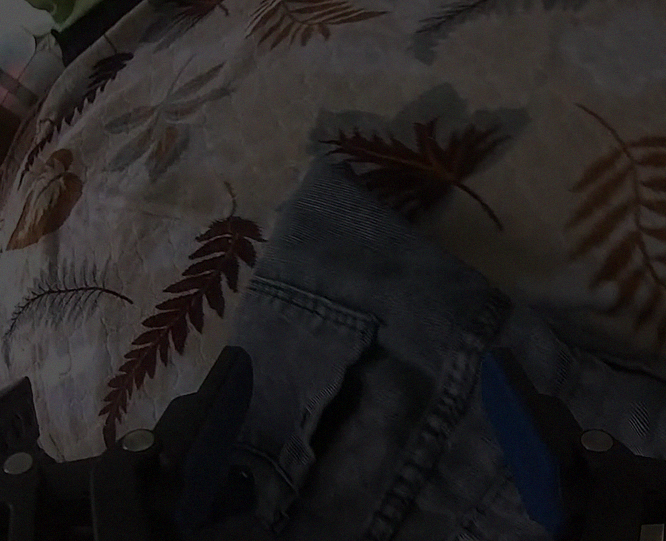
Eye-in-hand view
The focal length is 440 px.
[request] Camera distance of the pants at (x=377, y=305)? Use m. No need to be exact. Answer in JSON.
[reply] {"estimate_m": 0.21}
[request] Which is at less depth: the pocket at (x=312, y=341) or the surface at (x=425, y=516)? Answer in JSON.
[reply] {"estimate": "surface at (x=425, y=516)"}
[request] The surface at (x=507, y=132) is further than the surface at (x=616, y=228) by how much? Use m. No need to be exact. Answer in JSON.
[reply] {"estimate_m": 0.04}
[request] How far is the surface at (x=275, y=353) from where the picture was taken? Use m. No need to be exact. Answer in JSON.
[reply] {"estimate_m": 0.22}
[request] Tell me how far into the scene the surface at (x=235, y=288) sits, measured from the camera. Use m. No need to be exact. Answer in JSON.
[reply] {"estimate_m": 0.30}
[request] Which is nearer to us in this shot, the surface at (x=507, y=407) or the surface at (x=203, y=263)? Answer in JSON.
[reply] {"estimate": "surface at (x=507, y=407)"}
